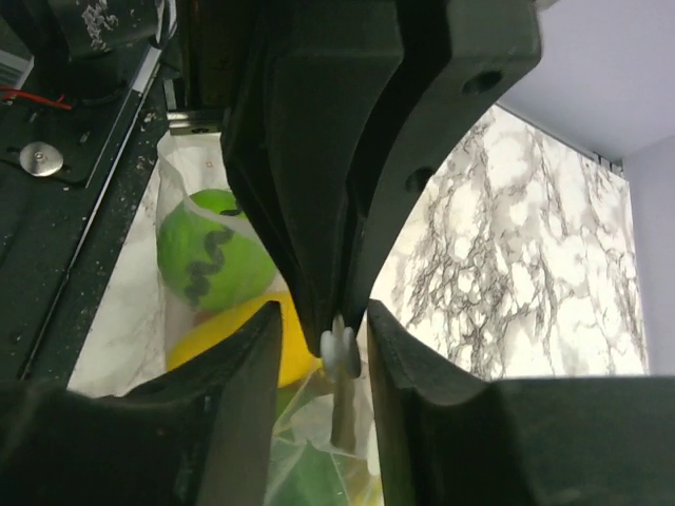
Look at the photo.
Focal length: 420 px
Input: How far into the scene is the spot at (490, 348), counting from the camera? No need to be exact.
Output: 49 centimetres.
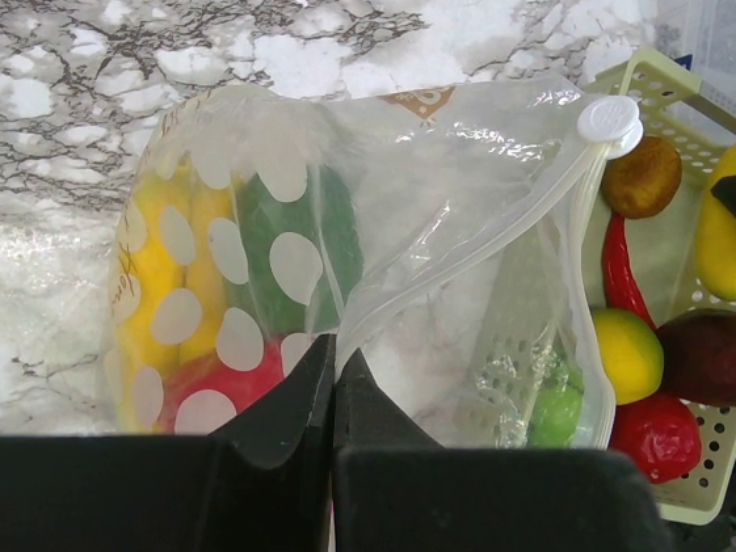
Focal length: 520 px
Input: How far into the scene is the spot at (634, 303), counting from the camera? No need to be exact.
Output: 42 centimetres.
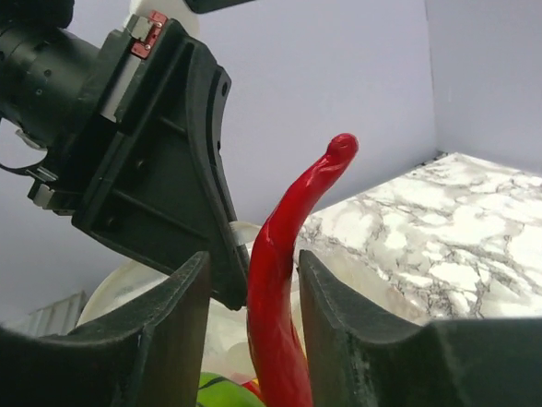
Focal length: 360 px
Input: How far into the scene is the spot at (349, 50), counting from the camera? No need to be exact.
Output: 63 centimetres.
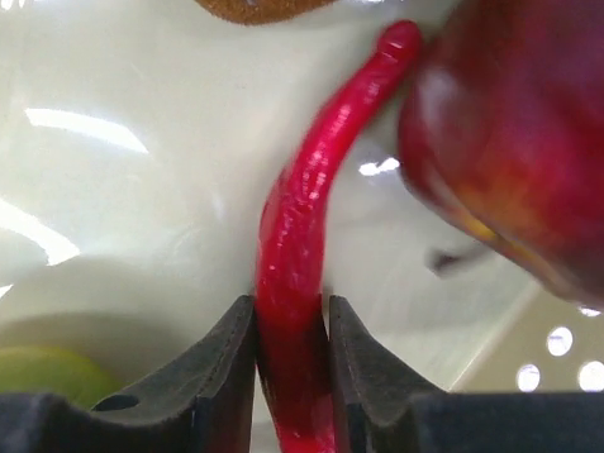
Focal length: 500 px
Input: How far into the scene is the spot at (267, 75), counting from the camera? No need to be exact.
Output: 13 centimetres.
